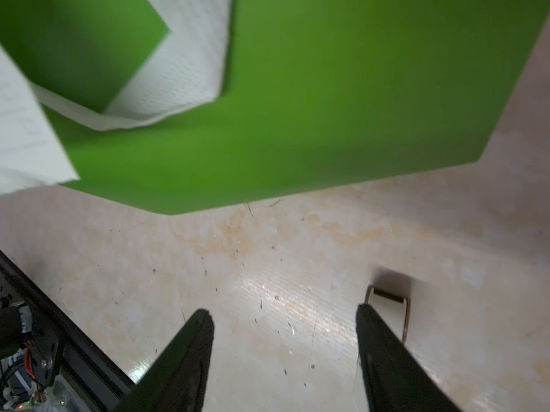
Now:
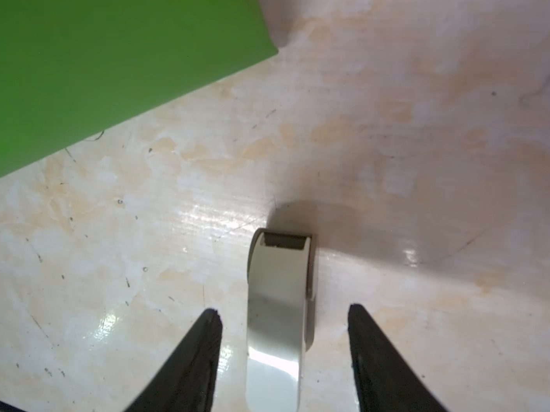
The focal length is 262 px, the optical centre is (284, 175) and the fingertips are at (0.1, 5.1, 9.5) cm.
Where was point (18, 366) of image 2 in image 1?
[156, 351]
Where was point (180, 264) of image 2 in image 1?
[303, 300]
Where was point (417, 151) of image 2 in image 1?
[487, 258]
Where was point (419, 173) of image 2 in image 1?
[488, 273]
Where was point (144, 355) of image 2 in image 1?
[256, 368]
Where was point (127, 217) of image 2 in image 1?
[275, 258]
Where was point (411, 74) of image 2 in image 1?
[483, 209]
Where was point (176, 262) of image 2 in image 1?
[301, 298]
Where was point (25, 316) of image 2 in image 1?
[178, 312]
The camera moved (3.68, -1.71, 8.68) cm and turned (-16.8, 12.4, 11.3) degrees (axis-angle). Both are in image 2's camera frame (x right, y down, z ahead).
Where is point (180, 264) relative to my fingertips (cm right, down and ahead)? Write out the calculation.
Same point in image 1: (303, 300)
Lens distortion: small
With the camera's turn undone = (303, 300) rotated by (16.8, -12.4, -11.3) degrees = (262, 215)
Disparity in x = 262 - 180 = 82 px
Pixels from centre = 262 - 284 = -22 px
Depth = (focal length * move right - pixels from centre * move ahead) / disparity = (262 * 3.68 - (-22) * 8.68) / 82 = (964.16 - (-190.96)) / 82 = 1155.12 / 82 = 14.1 cm
Right of the camera: about -5.6 cm
Down from the camera: about 4.5 cm
From the fingertips = (right, down, depth) - fingertips = (-5.6, 4.5, 14.1) - (0.1, 5.1, 9.5) = (-5.7, -0.6, 4.6) cm
If I closed now, would that point be between the fingertips? no
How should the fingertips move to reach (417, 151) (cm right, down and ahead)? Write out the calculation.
Same point in image 1: (487, 258)
Lens distortion: small
With the camera's turn undone = (487, 258) rotated by (16.8, -12.4, -11.3) degrees = (408, 144)
Disparity in x = 408 - 417 = -9 px, too small to triangulate
Depth by eye: about 10.8 cm
Right of the camera = (x - centre x) * depth / focal length = (417 - 284) * 10.8 / 262 = 5.5 cm
Down from the camera = (y - centre y) * depth / focal length = (151 - 175) * 10.8 / 262 = -1.0 cm
From the fingertips = (right, down, depth) - fingertips = (5.5, -1.0, 10.8) - (0.1, 5.1, 9.5) = (5.4, -6.1, 1.3) cm
If I closed now, would that point be between the fingertips? no
